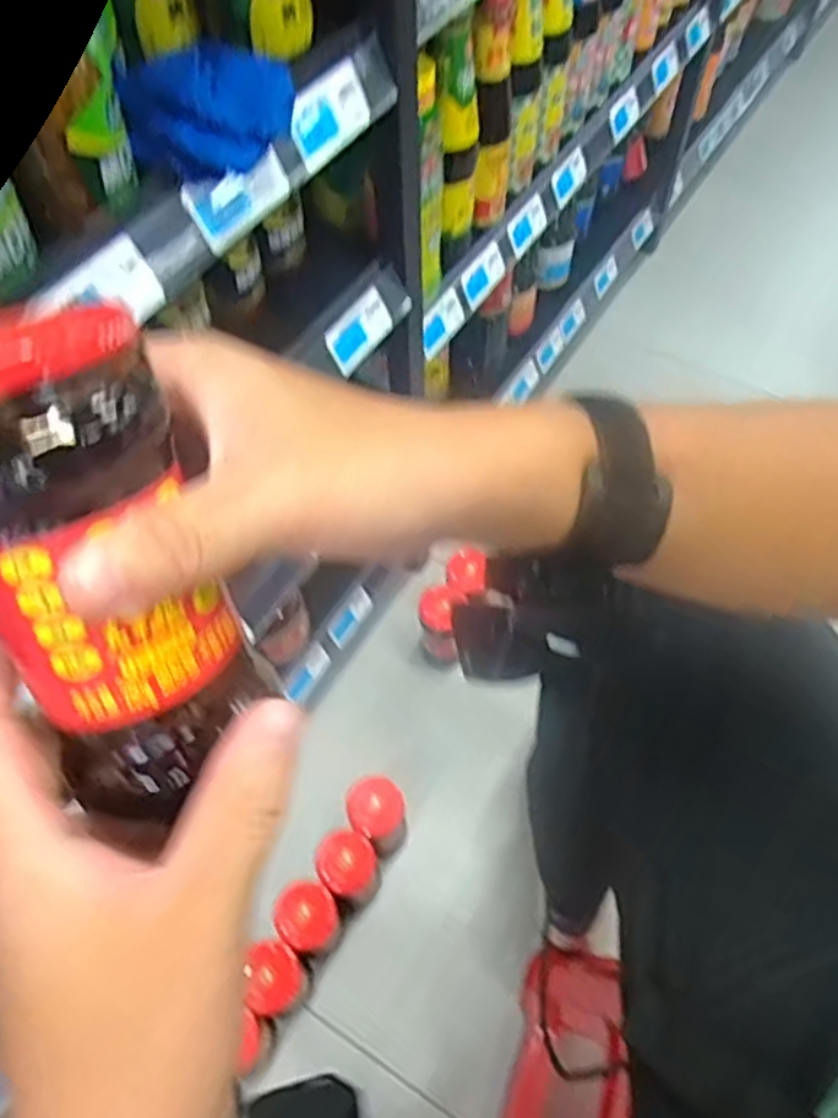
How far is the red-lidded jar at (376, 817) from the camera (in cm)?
94.5
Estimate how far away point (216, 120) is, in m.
0.441
